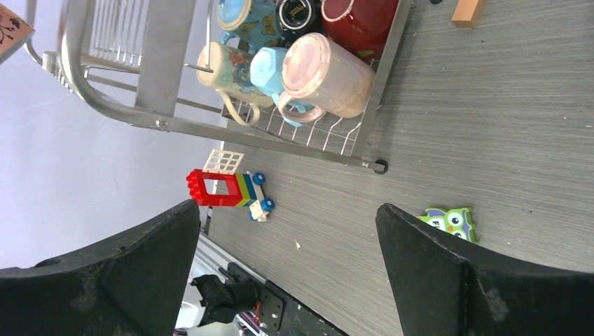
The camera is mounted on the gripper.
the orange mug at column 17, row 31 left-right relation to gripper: left
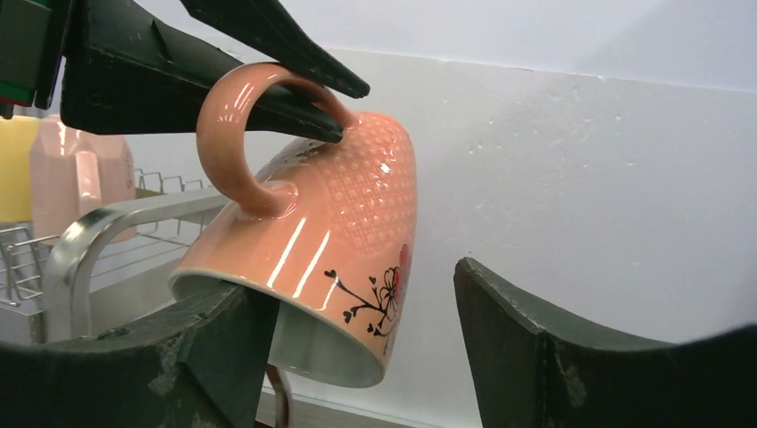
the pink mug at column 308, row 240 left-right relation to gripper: left
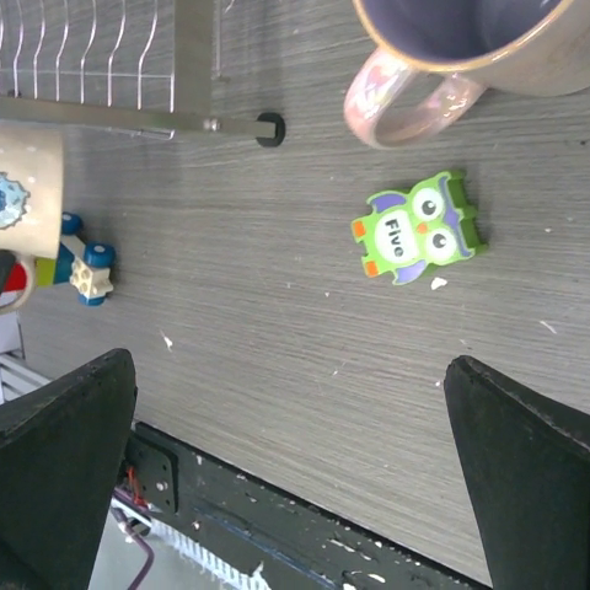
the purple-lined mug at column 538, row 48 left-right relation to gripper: right
